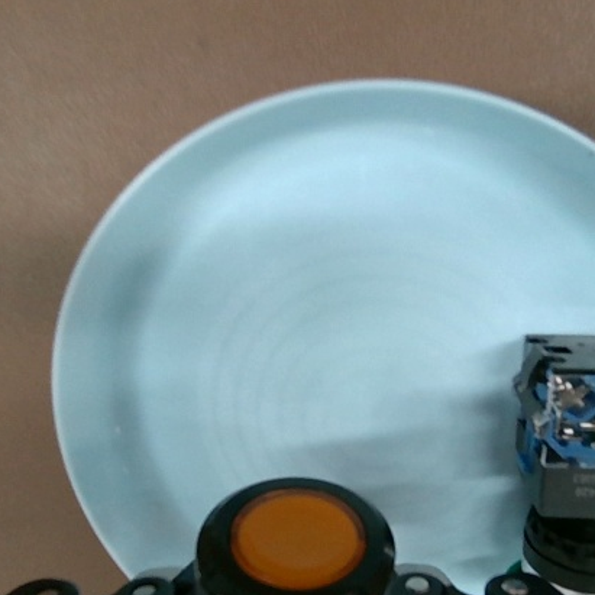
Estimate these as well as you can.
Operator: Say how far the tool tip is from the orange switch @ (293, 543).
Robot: approximately 63 mm
